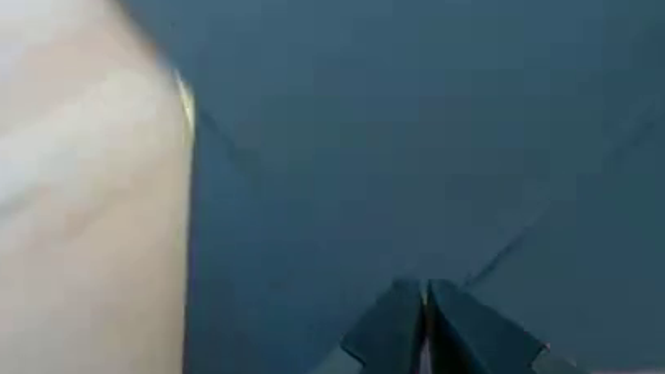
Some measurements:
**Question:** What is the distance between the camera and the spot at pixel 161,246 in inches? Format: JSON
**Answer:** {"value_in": 5.2}

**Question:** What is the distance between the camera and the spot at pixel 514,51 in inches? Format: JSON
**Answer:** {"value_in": 6.5}

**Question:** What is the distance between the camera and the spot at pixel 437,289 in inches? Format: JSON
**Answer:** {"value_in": 3.8}

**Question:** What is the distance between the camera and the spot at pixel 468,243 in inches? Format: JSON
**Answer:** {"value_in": 5.8}

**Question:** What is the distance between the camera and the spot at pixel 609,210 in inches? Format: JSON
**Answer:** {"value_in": 6.1}

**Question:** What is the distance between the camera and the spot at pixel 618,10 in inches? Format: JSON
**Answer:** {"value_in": 6.8}

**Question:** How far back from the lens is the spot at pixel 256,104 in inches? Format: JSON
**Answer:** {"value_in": 5.8}

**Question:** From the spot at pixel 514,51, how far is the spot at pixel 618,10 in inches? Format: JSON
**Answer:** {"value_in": 1.7}

